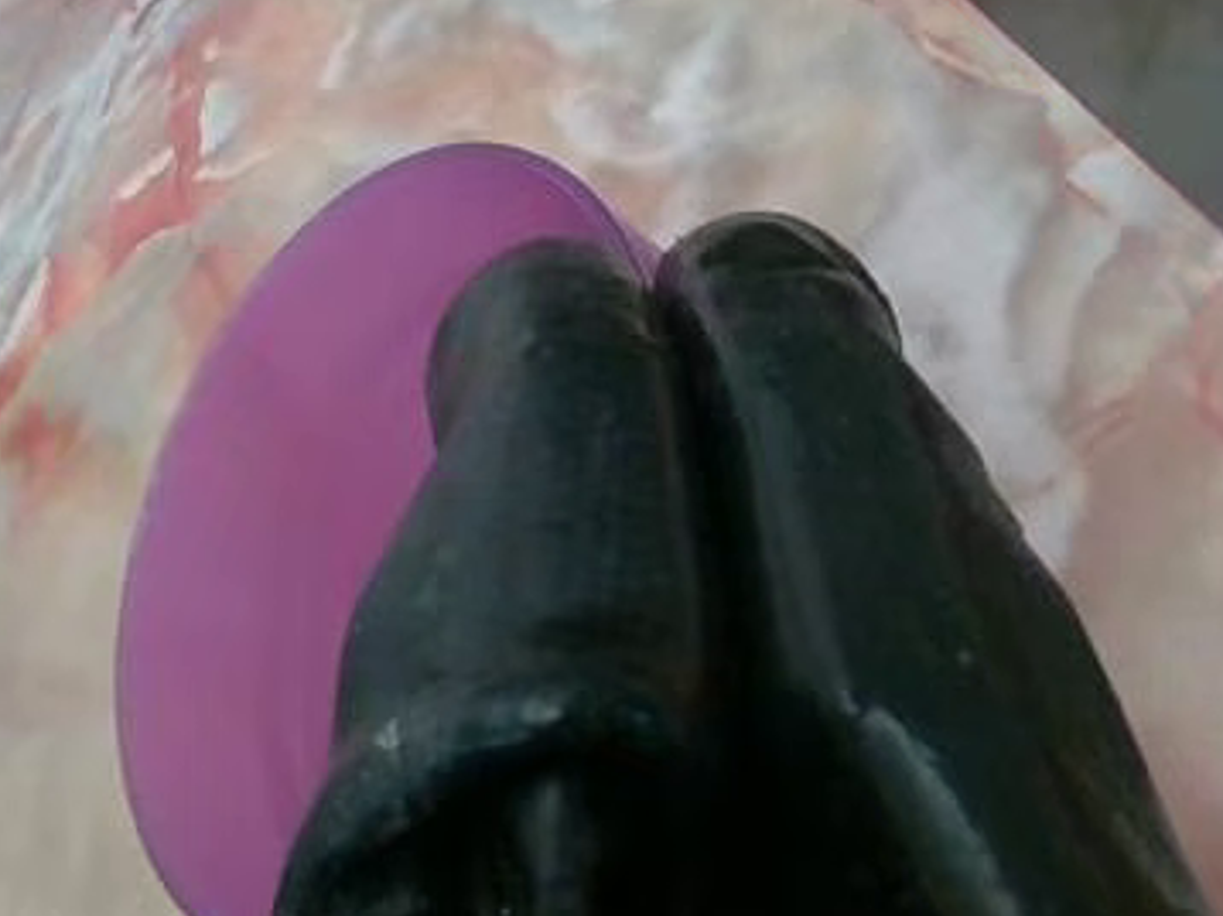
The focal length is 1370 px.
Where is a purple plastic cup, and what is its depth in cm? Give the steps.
Position in the image: (442, 210)
Edge pixels: (136, 825), (519, 150)
Apparent size = sqrt((519 - 136)**2 + (825 - 150)**2) = 776 px
Real size ~ 8.5 cm
Depth = focal length * real size / apparent size = 1370 * 8.5 / 776 = 15.0 cm
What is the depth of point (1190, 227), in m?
0.184
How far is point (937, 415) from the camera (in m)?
0.082
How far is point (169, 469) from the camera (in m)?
0.165
